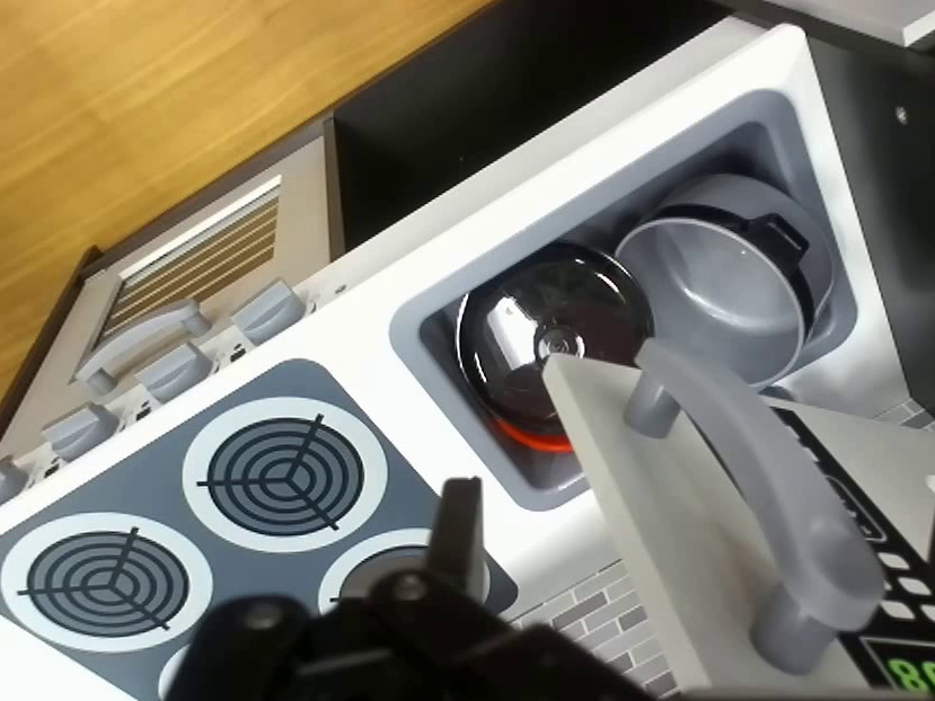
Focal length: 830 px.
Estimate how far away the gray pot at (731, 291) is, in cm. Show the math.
Physical size ≈ 12.9 cm
Edge pixels: (640, 225), (818, 314)
Apparent size = √((818 − 640)² + (314 − 225)²) = 199 px
Depth = focal length × physical size ÷ apparent size = 830 × 12.9 ÷ 199 = 53.8 cm
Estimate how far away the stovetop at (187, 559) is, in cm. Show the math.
Physical size ≈ 25.3 cm
Edge pixels: (51, 644), (385, 438)
Apparent size = √((385 − 51)² + (644 − 438)²) = 392 px
Depth = focal length × physical size ÷ apparent size = 830 × 25.3 ÷ 392 = 53.6 cm
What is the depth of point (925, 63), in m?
0.372
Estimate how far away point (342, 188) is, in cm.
65.6
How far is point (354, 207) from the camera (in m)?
0.630
